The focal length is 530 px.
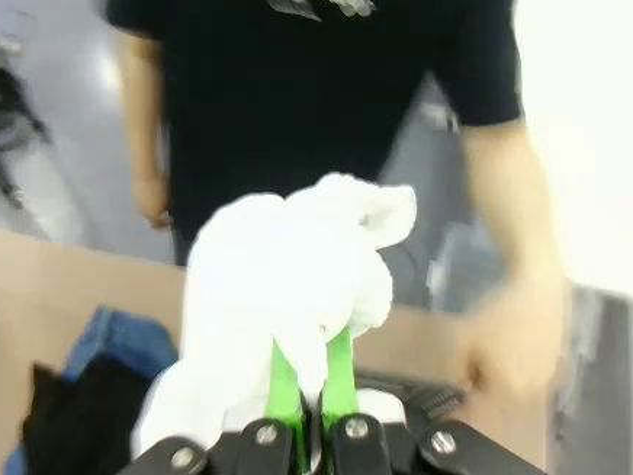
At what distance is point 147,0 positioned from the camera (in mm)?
557

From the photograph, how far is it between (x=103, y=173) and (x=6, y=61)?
85.7 centimetres

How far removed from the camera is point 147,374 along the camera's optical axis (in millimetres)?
623

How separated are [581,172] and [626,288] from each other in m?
0.251

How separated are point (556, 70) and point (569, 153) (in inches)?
9.83

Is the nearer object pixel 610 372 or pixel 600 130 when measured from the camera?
pixel 600 130

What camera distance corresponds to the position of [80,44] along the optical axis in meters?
2.084

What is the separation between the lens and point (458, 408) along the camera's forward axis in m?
0.596

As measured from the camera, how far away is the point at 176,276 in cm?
74.0

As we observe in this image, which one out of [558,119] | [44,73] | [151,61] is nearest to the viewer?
[151,61]

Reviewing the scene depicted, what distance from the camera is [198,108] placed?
64.4 cm

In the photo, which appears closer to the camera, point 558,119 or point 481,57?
point 481,57

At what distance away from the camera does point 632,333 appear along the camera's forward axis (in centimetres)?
178.0

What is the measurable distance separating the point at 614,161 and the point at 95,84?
1.892 meters

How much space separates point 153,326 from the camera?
25.15 inches

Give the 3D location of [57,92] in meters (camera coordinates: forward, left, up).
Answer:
(1.945, 1.070, 0.591)

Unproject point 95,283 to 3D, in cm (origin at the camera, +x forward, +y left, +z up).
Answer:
(72.1, 32.1, -6.7)
